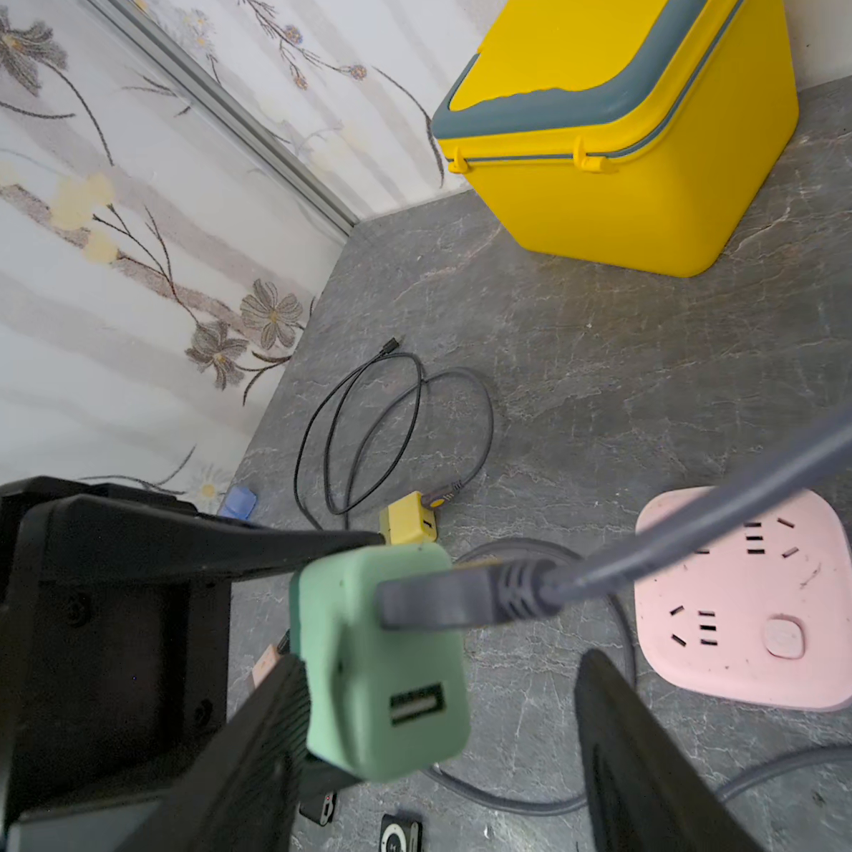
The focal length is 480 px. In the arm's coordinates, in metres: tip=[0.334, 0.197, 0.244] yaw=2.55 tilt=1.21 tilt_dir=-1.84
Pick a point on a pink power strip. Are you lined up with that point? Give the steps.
Pink power strip: at (753, 596)
Where the gripper would land, going straight down: (435, 685)
Error right in the picture ≈ 0.034 m
Error up in the picture ≈ 0.057 m
Picture right, in the arm's axes = (cos(yaw), sin(yaw)) = (cos(2.55), sin(2.55)) = (-0.830, 0.558)
Picture up, in the arm's axes = (-sin(yaw), cos(yaw)) = (-0.558, -0.830)
Move = error right × picture right + error up × picture up = 0.034 × (-0.830, 0.558) + 0.057 × (-0.558, -0.830) = (-0.060, -0.028) m
Goal = tip + move = (0.334, 0.197) + (-0.060, -0.028) = (0.274, 0.169) m
Distance to move = √((-0.060)² + (-0.028)²) = 0.066 m
Lined up (within 0.02 m)? 0.066 ≥ 0.02, so no
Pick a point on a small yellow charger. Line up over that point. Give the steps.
Small yellow charger: at (408, 518)
Where the gripper would land, going straight down: (435, 685)
Error right in the picture ≈ -0.195 m
Error up in the picture ≈ 0.159 m
Picture right, in the arm's axes = (cos(yaw), sin(yaw)) = (cos(2.55), sin(2.55)) = (-0.830, 0.558)
Picture up, in the arm's axes = (-sin(yaw), cos(yaw)) = (-0.558, -0.830)
Move = error right × picture right + error up × picture up = -0.195 × (-0.830, 0.558) + 0.159 × (-0.558, -0.830) = (0.073, -0.241) m
Goal = tip + move = (0.334, 0.197) + (0.073, -0.241) = (0.407, -0.044) m
Distance to move = √(0.073² + (-0.241)²) = 0.252 m
Lined up before the move (within 0.02 m)? 0.252 ≥ 0.02, so no
